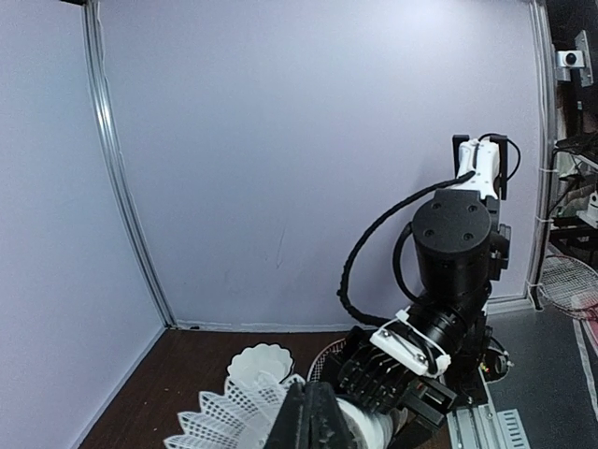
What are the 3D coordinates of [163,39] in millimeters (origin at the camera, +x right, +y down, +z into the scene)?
(-334, -452, 587)

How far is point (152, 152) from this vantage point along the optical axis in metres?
0.699

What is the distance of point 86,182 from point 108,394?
51.2cm

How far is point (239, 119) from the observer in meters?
0.638

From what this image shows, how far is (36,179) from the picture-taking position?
19.05 inches

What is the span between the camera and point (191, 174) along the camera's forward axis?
2.312 feet

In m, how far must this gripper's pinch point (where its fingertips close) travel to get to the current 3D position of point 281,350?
0.568

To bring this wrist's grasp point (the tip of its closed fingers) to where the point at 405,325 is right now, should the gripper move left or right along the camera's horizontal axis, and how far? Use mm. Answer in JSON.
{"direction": "right", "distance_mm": 60}

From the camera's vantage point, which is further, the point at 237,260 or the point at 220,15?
the point at 237,260

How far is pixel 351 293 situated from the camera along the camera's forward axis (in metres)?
0.748

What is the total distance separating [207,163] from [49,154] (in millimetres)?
379

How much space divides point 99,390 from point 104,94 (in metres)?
0.733

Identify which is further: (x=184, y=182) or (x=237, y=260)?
(x=237, y=260)

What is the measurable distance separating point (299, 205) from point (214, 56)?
1.259 ft

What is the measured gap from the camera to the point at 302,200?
2.249 feet

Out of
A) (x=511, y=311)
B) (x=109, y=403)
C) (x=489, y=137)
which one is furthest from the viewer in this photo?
(x=511, y=311)

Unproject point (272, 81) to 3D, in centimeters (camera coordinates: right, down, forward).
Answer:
(-7.2, -31.3, 59.6)

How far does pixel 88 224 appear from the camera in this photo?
628 millimetres

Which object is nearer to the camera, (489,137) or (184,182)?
(489,137)

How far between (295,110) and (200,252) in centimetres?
42.6

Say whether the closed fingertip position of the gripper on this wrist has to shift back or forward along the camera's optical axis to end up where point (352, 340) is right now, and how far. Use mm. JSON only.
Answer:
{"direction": "forward", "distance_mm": 144}

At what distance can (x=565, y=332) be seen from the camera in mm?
515

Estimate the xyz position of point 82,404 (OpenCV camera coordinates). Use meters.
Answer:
(-0.499, 0.379, 0.506)

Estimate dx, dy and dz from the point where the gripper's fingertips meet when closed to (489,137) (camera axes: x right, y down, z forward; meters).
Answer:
(0.283, -0.204, 0.328)

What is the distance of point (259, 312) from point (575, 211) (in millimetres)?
1295

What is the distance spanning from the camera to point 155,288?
32.76 inches

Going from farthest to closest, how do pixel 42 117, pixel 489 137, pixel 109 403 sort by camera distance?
pixel 109 403, pixel 42 117, pixel 489 137
